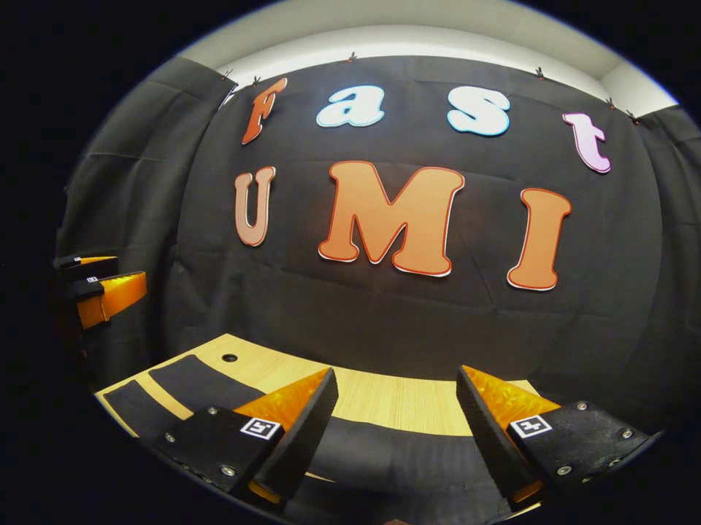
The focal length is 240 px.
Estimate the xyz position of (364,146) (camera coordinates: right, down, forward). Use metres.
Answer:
(0.023, -0.318, 0.503)

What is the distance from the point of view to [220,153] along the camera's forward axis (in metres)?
0.622

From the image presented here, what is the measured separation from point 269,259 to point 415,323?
0.448 metres

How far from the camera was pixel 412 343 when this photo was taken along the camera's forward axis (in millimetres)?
563

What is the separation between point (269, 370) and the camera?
0.661m

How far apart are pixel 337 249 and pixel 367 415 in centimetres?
49.3

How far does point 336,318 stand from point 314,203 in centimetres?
35.1

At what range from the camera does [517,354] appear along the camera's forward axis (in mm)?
465

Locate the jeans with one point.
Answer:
[391,456]

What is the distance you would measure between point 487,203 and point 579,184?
0.280 m

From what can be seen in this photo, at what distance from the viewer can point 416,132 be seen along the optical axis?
0.451 m

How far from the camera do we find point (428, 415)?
460 mm

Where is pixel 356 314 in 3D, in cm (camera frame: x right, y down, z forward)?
(1.4, 15.4, 59.8)

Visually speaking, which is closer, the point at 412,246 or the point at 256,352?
the point at 412,246

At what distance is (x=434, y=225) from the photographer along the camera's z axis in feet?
1.579

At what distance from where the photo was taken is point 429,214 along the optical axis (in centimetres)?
48.1

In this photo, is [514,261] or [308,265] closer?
[514,261]
